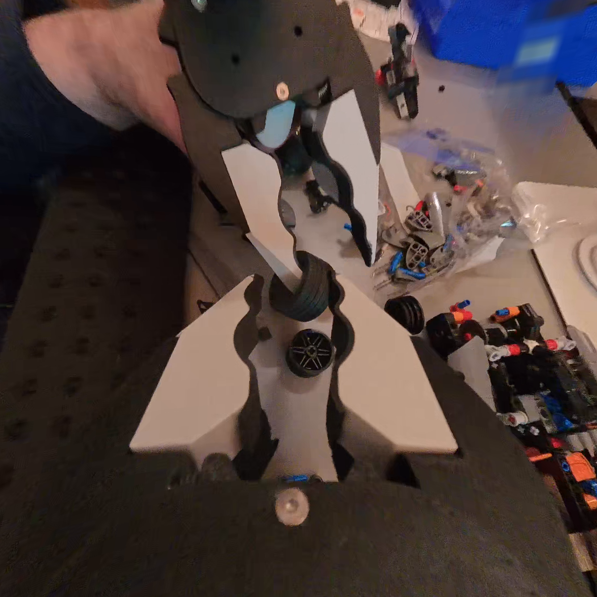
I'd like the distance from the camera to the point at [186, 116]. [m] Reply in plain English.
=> The depth of the point at [186, 116] is 0.129 meters.
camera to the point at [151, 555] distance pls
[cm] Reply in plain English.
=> In this image, the depth of the point at [151, 555] is roughly 4.3 centimeters.
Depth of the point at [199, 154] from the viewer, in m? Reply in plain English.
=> The point at [199, 154] has a depth from the camera of 0.136 meters.
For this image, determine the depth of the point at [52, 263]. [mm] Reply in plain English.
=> The estimated depth of the point at [52, 263] from the camera is 187 millimeters.
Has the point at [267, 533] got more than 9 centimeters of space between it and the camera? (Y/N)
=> N.
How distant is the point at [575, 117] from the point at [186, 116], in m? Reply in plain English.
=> Straight-line distance, the point at [186, 116] to the point at [575, 117]: 0.550 meters.
